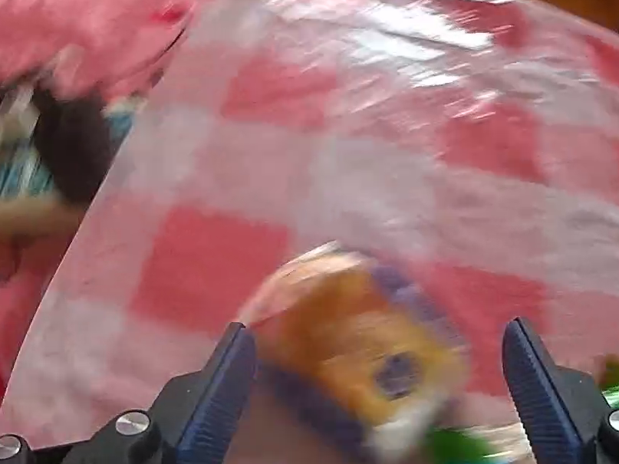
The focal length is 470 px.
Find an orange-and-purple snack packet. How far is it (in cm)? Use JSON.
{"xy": [363, 369], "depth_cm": 15.4}
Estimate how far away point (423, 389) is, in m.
0.155
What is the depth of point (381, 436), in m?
0.145
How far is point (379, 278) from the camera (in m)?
0.173
